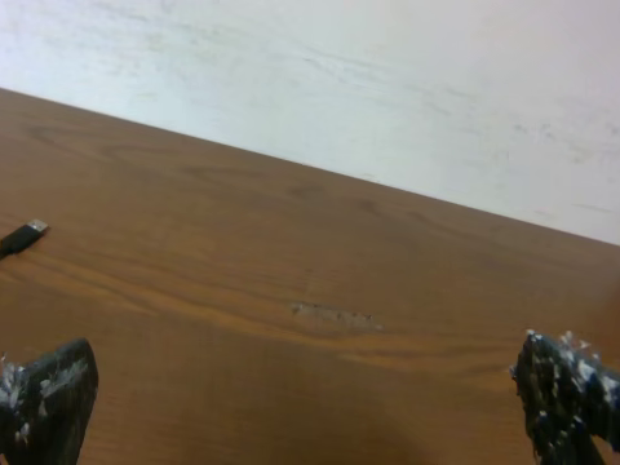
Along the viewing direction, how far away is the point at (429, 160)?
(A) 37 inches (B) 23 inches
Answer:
(B)
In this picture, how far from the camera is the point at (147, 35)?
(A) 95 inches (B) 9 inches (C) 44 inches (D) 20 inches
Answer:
(D)
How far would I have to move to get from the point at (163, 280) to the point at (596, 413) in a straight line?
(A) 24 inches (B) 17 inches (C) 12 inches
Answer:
(C)
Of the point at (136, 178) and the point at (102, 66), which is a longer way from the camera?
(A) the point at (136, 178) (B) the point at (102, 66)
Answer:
(B)
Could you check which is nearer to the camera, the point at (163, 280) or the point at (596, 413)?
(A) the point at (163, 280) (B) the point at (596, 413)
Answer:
(B)
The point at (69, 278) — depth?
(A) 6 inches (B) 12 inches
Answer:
(B)
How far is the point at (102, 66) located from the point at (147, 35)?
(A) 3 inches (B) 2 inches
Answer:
(A)
